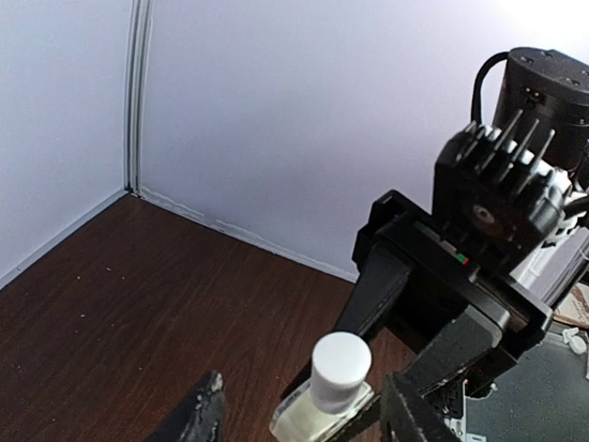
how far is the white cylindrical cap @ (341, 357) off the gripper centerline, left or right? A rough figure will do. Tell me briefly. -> 1cm right to line up with the white cylindrical cap @ (341, 357).
